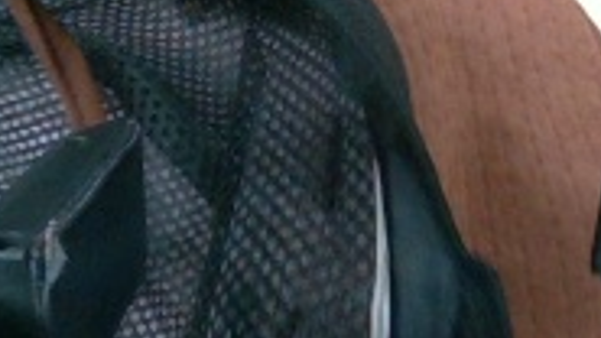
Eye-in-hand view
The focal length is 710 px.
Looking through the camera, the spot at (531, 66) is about 13 cm away.
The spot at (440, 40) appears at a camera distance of 13 cm.
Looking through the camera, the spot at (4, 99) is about 17 cm away.
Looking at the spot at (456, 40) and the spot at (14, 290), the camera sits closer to the spot at (14, 290).
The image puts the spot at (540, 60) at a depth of 14 cm.
